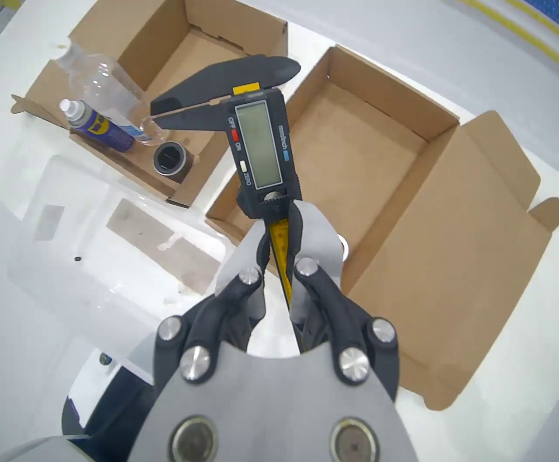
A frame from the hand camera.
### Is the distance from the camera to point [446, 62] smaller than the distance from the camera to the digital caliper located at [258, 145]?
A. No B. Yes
A.

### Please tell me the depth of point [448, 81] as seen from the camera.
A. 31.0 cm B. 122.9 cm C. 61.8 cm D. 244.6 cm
B.

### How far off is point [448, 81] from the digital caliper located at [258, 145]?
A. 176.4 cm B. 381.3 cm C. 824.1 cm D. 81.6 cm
A.

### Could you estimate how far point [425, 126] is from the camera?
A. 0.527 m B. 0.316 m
B.

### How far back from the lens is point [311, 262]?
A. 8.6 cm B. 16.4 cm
A.

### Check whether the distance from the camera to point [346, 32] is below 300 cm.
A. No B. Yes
B.

